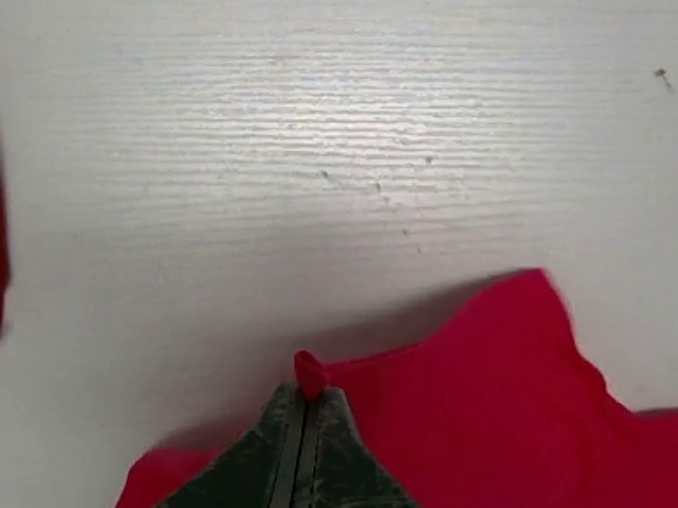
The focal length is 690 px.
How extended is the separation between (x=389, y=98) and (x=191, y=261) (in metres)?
0.090

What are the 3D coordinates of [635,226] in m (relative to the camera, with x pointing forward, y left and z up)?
(0.254, -0.109, 0.010)

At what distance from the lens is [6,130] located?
23.9cm

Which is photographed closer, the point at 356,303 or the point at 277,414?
the point at 277,414

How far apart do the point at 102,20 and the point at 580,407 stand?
0.220 m

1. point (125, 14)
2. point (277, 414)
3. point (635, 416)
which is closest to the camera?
point (277, 414)

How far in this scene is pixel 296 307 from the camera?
0.817 feet

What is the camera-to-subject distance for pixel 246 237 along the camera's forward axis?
0.246m

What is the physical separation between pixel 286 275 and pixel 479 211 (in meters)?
0.073

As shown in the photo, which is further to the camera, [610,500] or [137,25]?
[610,500]

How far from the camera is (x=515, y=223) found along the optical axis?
251 millimetres

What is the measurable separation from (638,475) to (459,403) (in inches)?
3.33

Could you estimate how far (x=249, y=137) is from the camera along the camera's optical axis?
0.799 feet

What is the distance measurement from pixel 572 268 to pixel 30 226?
195 mm

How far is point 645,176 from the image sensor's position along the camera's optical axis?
252 mm

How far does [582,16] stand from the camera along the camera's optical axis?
247 millimetres

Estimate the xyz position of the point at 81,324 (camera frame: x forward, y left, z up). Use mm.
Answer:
(245, 93, -26)

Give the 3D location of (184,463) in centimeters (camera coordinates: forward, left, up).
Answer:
(24.6, 5.7, -7.7)

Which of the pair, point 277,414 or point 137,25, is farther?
point 137,25

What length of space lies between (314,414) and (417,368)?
5.03 inches

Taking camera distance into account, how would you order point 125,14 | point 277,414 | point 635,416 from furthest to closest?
point 635,416
point 125,14
point 277,414

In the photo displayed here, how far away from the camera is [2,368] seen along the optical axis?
24.5cm

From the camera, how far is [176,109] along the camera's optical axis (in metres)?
0.241
